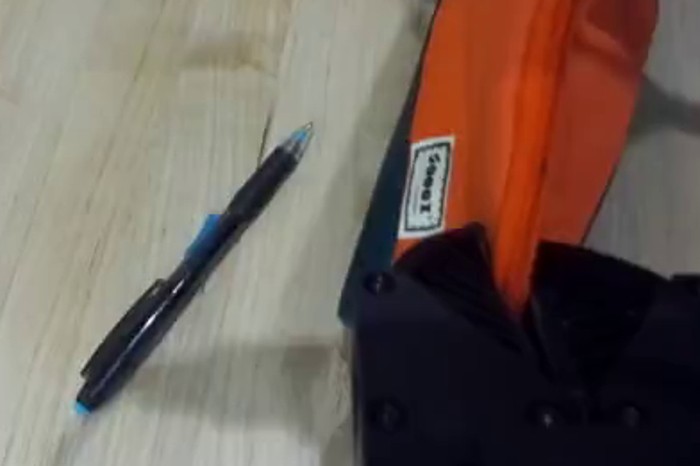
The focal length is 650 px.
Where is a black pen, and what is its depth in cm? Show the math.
Location: (124, 350)
Edges: (75, 409), (309, 123)
Size in the image = sqrt((309 - 75)**2 + (409 - 123)**2) = 370 px
Actual size ~ 14.6 cm
Distance = focal length * actual size / size in the image = 650 * 14.6 / 370 = 25.6 cm
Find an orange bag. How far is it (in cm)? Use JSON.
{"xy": [536, 50], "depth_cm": 20.1}
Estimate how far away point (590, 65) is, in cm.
21.6
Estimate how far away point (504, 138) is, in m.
0.19
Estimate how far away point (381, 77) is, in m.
0.30
